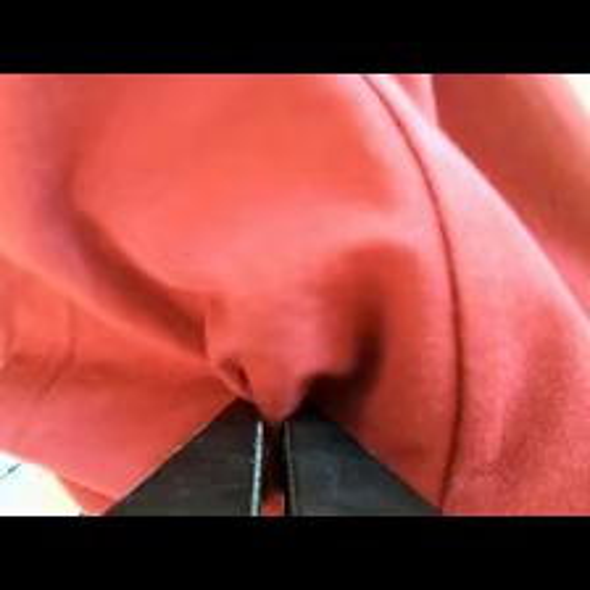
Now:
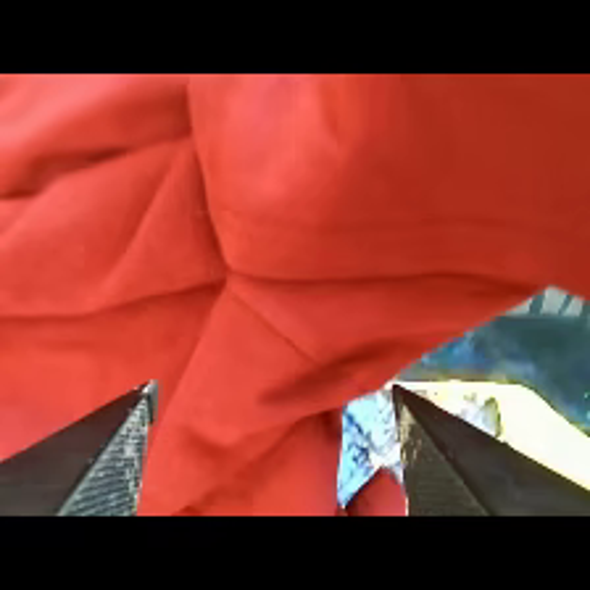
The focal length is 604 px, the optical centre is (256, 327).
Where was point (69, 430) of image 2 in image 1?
on the gripper
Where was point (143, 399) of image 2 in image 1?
on the gripper
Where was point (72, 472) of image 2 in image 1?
on the gripper
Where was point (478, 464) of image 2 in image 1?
on the gripper
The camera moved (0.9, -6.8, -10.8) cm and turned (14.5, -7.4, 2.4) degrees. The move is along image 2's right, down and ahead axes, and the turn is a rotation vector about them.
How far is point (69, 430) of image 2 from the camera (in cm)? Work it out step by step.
Same point in image 1: it moves with the camera, so can't triangulate
Estimated depth ≈ 13.1 cm
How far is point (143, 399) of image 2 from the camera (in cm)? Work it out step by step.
Same point in image 1: it moves with the camera, so can't triangulate
Estimated depth ≈ 15.3 cm
